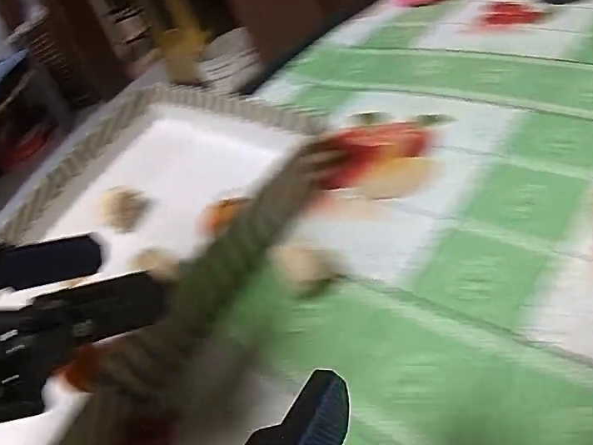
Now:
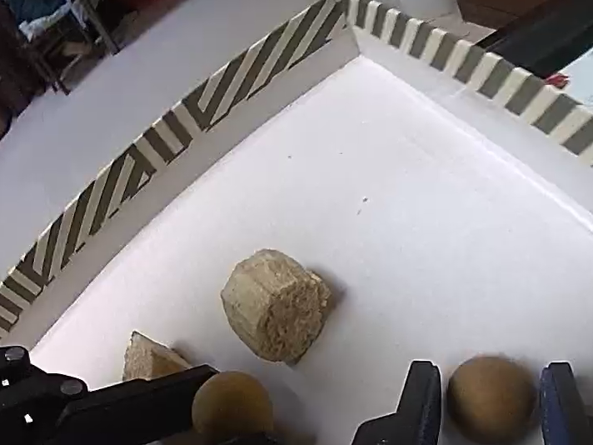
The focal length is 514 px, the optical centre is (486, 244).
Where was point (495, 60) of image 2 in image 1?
[201, 91]
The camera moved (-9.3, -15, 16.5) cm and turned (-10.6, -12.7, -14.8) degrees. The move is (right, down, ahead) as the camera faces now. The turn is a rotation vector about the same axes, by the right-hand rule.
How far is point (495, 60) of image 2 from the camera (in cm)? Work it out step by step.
Same point in image 1: (201, 91)
Lens distortion: too large to triangulate
Depth by eye ≈ 15.0 cm
